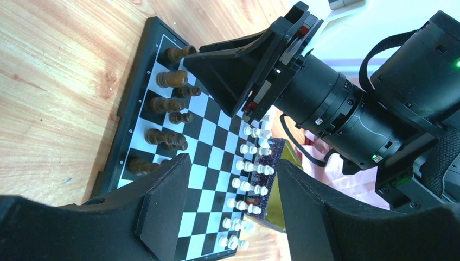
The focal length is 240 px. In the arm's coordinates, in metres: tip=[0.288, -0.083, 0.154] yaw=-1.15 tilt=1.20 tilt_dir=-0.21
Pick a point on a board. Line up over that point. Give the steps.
Board: pixel (216, 137)
Going straight down, the gripper lands at: (119, 148)
Error right in the image ≈ 0.150 m
Error up in the image ≈ 0.007 m
Image right, in the arm's axes = (cos(yaw), sin(yaw)) = (cos(-1.15), sin(-1.15)) = (0.408, -0.913)
Image up, in the arm's axes = (-sin(yaw), cos(yaw)) = (0.913, 0.408)
Move = error right * image right + error up * image up = 0.150 * (0.408, -0.913) + 0.007 * (0.913, 0.408) = (0.068, -0.134) m
Goal = tip + move = (0.288, -0.083) + (0.068, -0.134) = (0.356, -0.217) m
Distance to move = sqrt(0.068^2 + (-0.134)^2) = 0.150 m
Already lined up (within 0.02 m)? 0.150 >= 0.02, so no
